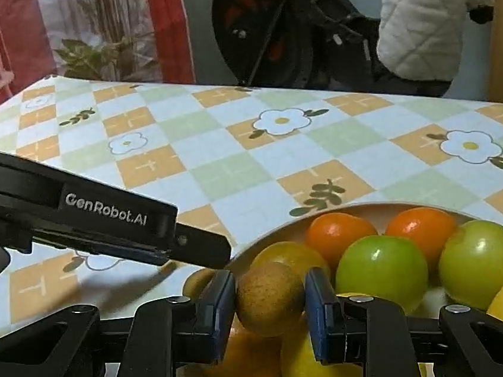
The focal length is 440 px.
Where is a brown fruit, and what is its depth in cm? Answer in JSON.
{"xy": [268, 290], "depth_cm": 12.9}
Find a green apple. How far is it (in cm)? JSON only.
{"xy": [483, 252], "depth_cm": 19.6}
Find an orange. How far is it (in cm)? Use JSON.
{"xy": [334, 231], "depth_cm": 23.8}
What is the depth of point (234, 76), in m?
1.509
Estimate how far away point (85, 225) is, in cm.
14.9
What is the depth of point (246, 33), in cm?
135.1
